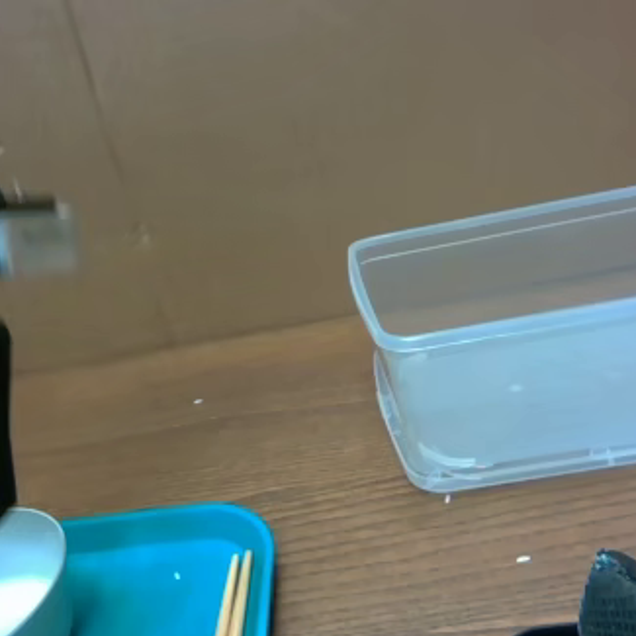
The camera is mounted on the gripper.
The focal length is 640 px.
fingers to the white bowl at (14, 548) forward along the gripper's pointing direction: 0.209 meters.
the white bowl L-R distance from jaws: Left by 0.151 meters.
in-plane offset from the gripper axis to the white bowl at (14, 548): Left by 0.151 meters, down by 0.183 meters.
